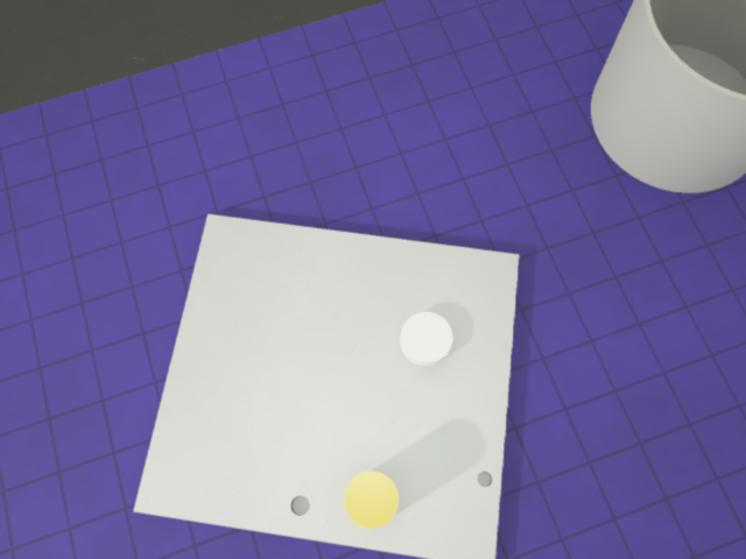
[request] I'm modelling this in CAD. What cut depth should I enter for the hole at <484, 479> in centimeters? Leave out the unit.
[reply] 0.8
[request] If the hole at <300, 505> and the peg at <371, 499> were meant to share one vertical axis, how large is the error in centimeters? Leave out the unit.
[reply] 4.1
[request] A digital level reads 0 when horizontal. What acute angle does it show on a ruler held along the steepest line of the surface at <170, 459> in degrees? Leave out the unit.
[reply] 0
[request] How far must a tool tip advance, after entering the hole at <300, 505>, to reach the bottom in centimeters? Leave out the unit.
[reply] 0.9
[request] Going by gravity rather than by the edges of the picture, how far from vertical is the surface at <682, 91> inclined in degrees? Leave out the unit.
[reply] 2
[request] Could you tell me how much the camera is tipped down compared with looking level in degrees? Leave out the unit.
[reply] 71
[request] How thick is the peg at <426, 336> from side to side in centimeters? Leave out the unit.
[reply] 3.1
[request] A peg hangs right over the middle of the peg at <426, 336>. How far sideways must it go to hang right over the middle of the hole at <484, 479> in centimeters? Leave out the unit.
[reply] 8.6
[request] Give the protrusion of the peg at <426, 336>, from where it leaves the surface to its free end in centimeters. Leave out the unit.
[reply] 1.0
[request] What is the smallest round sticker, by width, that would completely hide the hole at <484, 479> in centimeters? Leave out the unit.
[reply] 0.9
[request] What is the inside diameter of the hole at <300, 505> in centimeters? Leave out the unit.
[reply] 1.1
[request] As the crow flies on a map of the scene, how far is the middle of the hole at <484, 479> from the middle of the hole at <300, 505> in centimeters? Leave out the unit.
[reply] 10.5
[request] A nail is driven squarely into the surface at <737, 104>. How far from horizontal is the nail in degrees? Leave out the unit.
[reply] 0
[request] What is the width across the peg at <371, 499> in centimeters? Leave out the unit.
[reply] 2.8
